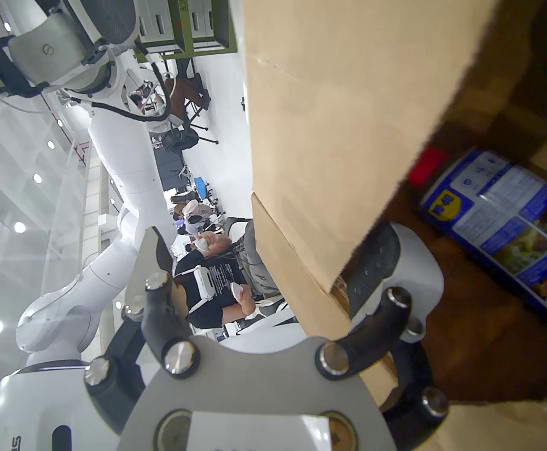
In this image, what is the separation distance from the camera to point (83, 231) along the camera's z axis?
4611 millimetres

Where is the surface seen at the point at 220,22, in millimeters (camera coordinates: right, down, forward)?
(-315, -1202, 1192)

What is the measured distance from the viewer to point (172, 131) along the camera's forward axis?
2.73 metres

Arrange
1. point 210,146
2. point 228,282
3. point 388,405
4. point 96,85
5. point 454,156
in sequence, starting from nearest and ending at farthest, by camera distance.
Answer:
point 388,405 < point 454,156 < point 96,85 < point 228,282 < point 210,146

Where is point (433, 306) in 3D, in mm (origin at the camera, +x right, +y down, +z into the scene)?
(60, 33, 72)

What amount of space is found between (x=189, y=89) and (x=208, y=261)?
2392 millimetres

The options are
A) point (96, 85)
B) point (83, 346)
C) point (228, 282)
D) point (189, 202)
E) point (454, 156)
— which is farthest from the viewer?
point (189, 202)

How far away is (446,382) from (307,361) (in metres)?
0.10

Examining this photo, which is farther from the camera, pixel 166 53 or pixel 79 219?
pixel 79 219

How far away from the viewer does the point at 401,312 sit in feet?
0.22

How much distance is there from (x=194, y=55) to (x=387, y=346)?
1.58 m

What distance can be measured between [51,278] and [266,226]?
5.37m

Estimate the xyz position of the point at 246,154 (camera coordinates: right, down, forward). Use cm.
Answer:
(-27.1, -68.2, 224.2)

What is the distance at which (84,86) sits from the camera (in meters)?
0.21

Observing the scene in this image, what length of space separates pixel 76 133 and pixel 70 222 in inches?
96.94

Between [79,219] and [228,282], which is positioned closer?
[228,282]

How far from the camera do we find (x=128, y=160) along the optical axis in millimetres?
330

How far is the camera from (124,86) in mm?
271

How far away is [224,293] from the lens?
1042 millimetres

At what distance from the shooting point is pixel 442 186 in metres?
0.13

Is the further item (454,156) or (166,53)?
(166,53)

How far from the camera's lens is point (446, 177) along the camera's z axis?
0.13m

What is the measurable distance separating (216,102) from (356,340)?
292.3 centimetres
